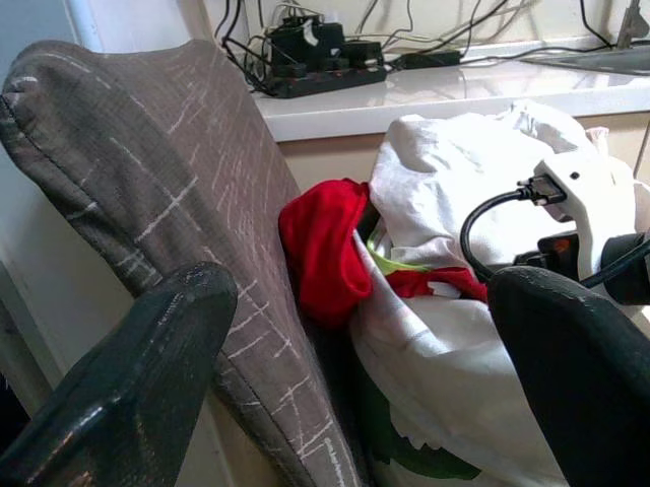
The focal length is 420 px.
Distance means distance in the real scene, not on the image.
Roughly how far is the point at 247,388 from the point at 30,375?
0.997 feet

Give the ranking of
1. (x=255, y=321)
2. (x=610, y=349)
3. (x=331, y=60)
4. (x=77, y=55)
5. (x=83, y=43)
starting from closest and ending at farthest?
(x=610, y=349)
(x=77, y=55)
(x=255, y=321)
(x=83, y=43)
(x=331, y=60)

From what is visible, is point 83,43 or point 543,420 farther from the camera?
point 83,43

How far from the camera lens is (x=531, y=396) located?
0.085 m

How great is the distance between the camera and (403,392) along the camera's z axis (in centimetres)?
32.1

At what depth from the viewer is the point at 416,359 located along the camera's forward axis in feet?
0.952

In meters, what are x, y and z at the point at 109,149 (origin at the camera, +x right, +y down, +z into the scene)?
(-0.093, -0.042, 0.178)

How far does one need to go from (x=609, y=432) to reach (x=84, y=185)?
0.194 metres

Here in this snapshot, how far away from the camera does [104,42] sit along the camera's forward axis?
0.299 m

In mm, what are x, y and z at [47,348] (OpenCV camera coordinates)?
(-264, 98, 393)

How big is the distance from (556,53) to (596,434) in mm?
1015

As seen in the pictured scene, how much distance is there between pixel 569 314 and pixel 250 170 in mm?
345

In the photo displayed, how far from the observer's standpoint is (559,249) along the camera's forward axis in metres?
0.260

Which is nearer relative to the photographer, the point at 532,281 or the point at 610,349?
the point at 610,349

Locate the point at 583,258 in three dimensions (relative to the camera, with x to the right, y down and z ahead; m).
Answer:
(0.152, 0.007, 0.240)

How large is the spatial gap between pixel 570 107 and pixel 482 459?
49.6 centimetres

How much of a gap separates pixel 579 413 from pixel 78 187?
191 millimetres

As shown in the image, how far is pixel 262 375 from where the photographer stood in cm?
23.6

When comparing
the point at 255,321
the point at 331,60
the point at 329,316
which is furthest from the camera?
the point at 331,60

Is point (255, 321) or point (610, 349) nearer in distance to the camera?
point (610, 349)

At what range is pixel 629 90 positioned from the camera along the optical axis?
559 millimetres

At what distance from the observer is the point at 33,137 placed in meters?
0.164

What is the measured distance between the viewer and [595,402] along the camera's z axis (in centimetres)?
6.5
